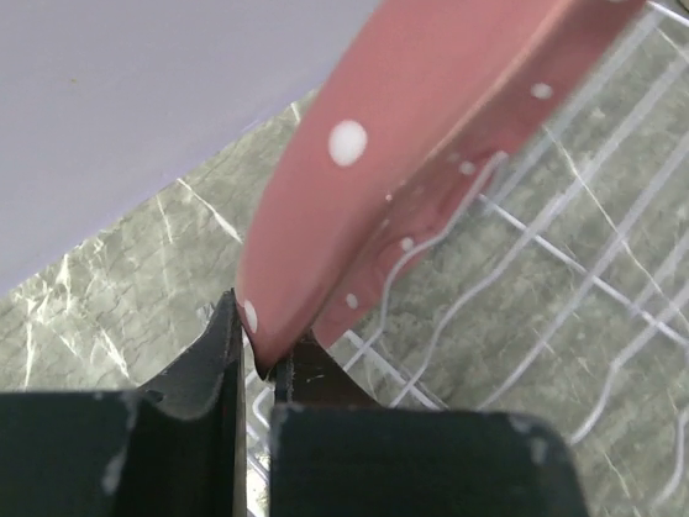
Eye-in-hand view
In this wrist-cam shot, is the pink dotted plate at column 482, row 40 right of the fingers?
yes
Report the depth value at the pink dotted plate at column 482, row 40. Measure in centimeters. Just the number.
6.3
